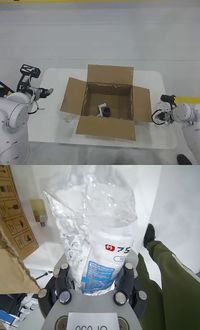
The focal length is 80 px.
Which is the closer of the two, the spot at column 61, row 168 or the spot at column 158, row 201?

the spot at column 61, row 168

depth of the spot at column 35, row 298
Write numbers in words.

one thousand six hundred thirty-six millimetres

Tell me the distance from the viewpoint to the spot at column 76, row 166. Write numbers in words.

one hundred ten millimetres

